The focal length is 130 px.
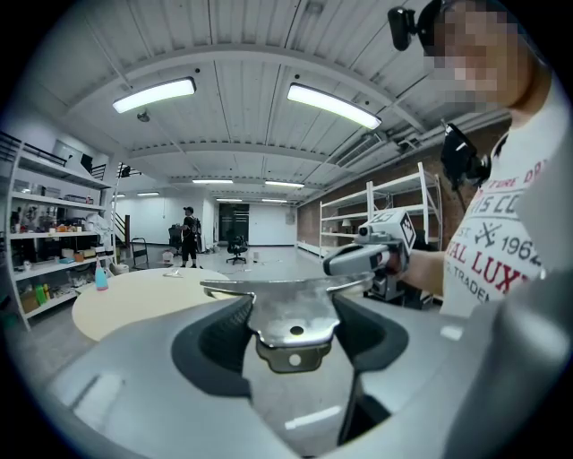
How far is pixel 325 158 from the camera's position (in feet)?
9.208

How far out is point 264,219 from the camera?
228.86 inches

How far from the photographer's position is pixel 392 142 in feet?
5.316

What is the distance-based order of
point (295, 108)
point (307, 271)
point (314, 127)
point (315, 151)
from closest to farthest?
point (295, 108)
point (314, 127)
point (315, 151)
point (307, 271)

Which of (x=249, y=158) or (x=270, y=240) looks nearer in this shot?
(x=249, y=158)

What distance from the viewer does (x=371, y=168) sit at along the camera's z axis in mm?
2602

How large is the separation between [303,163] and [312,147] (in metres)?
0.756

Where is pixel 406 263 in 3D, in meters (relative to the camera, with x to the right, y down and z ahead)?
(0.214, 0.061, 0.192)

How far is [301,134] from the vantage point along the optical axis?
215.3 cm

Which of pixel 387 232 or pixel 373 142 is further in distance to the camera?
pixel 373 142

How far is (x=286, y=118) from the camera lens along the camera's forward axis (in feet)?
5.829

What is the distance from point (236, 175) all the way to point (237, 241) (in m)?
2.118

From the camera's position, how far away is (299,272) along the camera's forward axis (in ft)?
10.942

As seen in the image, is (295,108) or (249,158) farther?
(249,158)

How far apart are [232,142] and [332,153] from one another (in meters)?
2.160

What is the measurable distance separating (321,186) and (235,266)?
395.8 cm

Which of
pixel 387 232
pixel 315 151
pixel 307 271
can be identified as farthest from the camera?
pixel 307 271

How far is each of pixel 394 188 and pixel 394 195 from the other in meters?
0.404

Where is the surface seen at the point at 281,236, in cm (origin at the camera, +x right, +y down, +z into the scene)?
(-27.9, 31.5, 599.2)

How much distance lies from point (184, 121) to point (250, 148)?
130.2 cm

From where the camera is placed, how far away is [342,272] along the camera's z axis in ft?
0.606

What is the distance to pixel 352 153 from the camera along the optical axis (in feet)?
7.721

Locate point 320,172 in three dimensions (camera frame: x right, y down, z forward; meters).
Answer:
(0.948, -1.668, 3.745)
